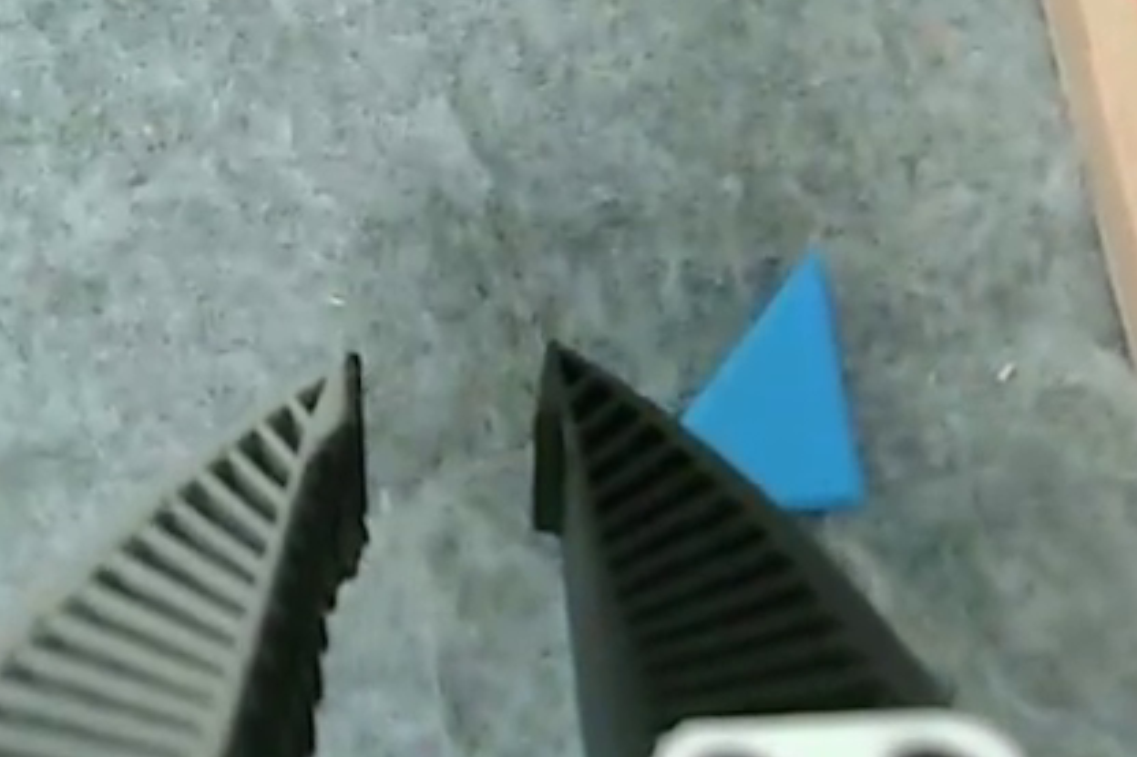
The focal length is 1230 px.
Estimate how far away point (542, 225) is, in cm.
18.5
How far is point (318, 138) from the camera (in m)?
0.191
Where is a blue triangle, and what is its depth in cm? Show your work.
Pixel: (772, 411)
Edge pixels: (687, 408), (840, 379)
Size in the image = sqrt((840 - 687)**2 + (408 - 379)**2) = 156 px
True size ~ 2.1 cm
Depth = focal length * true size / size in the image = 1230 * 2.1 / 156 = 16.6 cm
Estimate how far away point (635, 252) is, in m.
0.183
